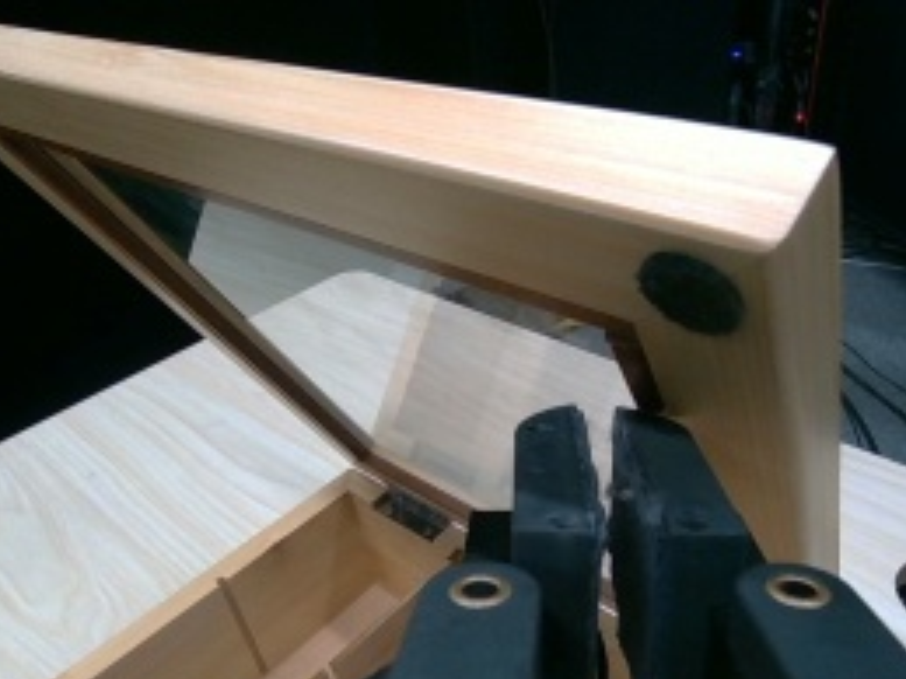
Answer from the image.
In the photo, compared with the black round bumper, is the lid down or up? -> up
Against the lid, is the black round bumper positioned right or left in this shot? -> right
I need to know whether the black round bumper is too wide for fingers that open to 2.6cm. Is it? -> no
